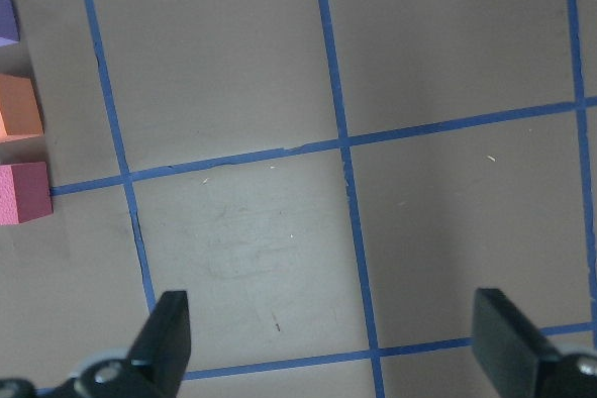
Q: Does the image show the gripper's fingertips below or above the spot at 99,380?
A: The gripper's fingertips appear above the spot at 99,380 in the image.
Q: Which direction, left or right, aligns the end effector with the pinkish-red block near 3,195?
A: My answer: left.
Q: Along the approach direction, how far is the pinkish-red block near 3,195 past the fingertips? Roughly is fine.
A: The pinkish-red block near 3,195: 12 inches.
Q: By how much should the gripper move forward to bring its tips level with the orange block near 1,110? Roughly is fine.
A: About 12 inches along the axis.
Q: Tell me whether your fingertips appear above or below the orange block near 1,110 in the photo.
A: The fingertips appear below the orange block near 1,110 in the photo.
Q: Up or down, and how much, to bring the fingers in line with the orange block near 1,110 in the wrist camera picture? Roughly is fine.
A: Should be 2 inches up.
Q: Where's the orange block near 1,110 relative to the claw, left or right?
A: left
